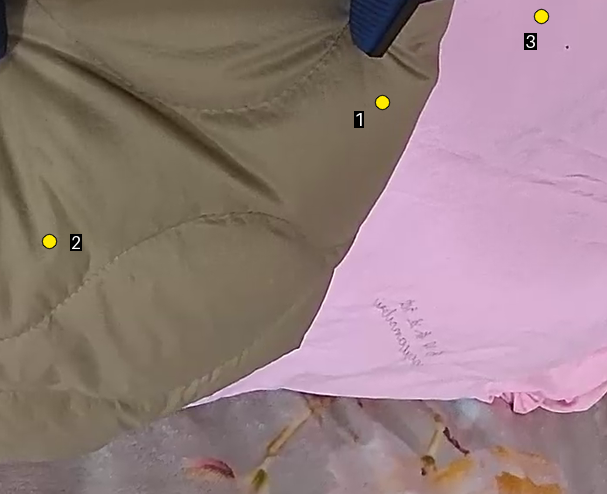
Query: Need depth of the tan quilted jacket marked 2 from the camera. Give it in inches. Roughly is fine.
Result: 4 inches
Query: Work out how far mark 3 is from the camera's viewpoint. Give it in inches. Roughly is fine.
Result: 8 inches
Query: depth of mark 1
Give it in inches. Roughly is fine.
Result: 5 inches
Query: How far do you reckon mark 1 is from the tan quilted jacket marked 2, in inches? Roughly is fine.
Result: 3 inches
